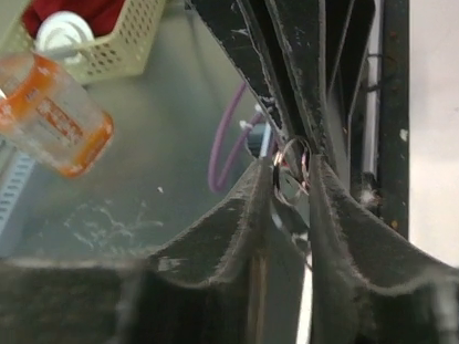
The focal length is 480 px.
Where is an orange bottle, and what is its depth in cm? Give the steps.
Pixel: (30, 101)
Edge pixels: (2, 134), (55, 62)
Size in pixels = √((55 - 2)² + (134 - 62)²) = 89 px
Actual size ≈ 9.6 cm
Depth = focal length × actual size / size in pixels = 480 × 9.6 / 89 = 51.8 cm
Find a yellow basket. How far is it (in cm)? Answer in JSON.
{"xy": [115, 53], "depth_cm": 64.9}
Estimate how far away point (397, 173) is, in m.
0.487
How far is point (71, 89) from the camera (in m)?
0.552
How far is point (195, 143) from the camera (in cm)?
58.0
